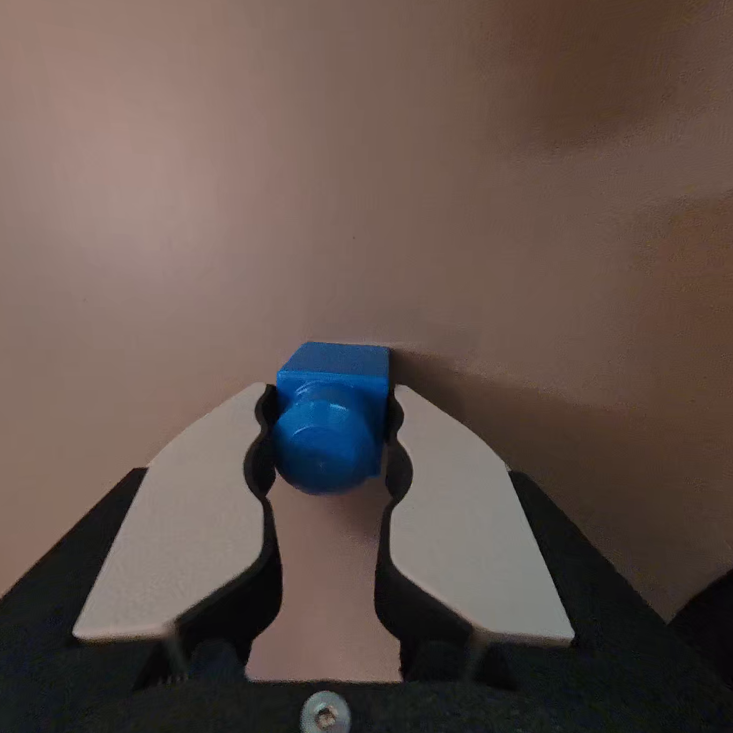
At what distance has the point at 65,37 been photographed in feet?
0.443

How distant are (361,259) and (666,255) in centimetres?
9.2

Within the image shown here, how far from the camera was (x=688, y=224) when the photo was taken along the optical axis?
0.143 meters

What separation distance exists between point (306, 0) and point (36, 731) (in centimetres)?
16.8

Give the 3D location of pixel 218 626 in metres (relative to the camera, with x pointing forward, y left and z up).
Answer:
(0.060, 0.023, -0.040)

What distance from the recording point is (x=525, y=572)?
0.069 metres

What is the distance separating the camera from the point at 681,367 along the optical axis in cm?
15.3

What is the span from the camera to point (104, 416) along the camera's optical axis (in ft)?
0.542

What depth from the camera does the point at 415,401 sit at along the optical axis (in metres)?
0.118

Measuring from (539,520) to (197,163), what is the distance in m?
0.140

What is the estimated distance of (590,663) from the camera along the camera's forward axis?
0.057m

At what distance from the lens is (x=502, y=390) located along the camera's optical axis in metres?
0.157

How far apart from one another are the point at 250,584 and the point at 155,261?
0.408 feet

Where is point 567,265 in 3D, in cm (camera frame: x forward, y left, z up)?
(14.7, -6.2, 2.9)

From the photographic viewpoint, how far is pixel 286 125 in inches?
5.48

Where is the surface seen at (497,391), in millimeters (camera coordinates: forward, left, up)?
(157, -45, -11)
